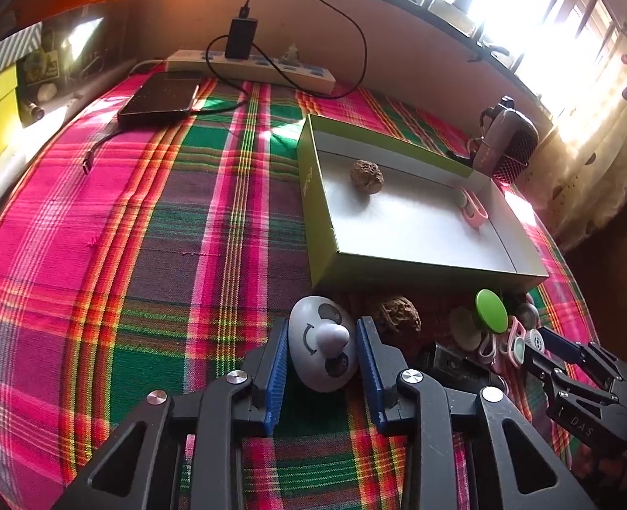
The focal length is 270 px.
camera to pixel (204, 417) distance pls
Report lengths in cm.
5.8 centimeters.
